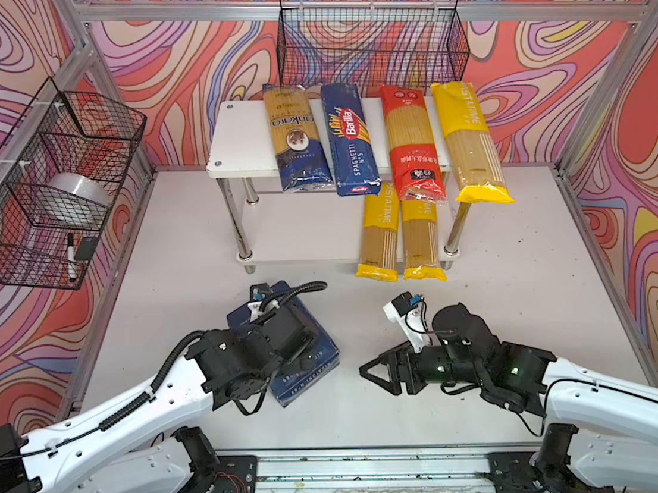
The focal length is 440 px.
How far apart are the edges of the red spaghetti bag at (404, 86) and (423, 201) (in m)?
0.270
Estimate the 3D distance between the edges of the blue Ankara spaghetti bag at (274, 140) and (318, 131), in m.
0.080
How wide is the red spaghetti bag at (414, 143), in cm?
9.3
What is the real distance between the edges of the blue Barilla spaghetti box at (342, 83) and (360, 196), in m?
0.260
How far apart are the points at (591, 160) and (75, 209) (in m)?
1.209
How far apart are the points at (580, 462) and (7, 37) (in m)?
1.126
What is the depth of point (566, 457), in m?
0.642
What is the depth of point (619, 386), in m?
0.511
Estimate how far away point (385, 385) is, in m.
0.680
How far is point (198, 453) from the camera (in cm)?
65.3
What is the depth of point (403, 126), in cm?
78.1
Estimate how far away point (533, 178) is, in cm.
125.2
